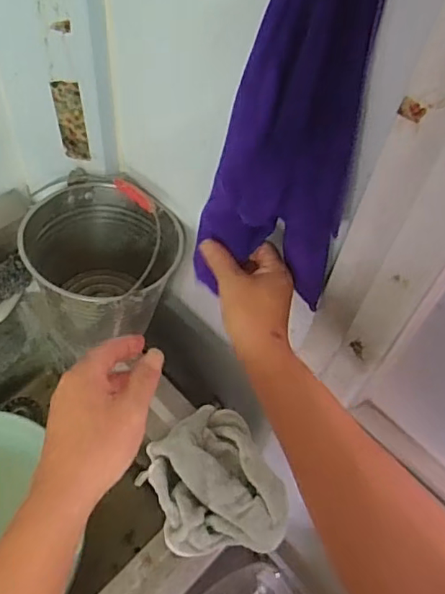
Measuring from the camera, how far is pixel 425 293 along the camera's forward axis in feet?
1.613

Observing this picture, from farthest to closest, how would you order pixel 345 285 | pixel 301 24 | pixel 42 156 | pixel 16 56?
pixel 42 156, pixel 16 56, pixel 345 285, pixel 301 24

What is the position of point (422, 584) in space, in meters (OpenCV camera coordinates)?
(0.132, 0.189, 0.386)

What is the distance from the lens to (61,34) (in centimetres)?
62.8

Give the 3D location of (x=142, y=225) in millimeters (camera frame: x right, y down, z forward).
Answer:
(-133, -118, 866)

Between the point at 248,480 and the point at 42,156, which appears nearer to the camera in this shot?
the point at 248,480

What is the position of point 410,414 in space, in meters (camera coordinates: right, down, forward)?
(0.257, 0.157, 0.767)

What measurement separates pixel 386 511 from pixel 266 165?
0.289 m

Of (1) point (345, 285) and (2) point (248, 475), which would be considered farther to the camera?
(2) point (248, 475)

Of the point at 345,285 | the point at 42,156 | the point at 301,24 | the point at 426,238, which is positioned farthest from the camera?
the point at 42,156

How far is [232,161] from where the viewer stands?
0.506 metres

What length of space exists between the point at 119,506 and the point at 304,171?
73.5 cm

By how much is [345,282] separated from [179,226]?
12.18 inches

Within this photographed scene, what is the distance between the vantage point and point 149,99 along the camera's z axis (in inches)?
28.43

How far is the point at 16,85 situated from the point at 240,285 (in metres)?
0.492

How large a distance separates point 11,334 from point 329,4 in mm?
774

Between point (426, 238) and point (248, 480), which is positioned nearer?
point (426, 238)

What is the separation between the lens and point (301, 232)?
20.74 inches

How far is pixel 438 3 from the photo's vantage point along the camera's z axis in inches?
13.10

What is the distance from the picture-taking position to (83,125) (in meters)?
0.738

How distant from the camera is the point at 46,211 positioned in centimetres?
78.2

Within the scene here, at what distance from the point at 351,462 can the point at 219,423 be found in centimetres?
34.9

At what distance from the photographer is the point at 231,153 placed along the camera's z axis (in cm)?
50.2
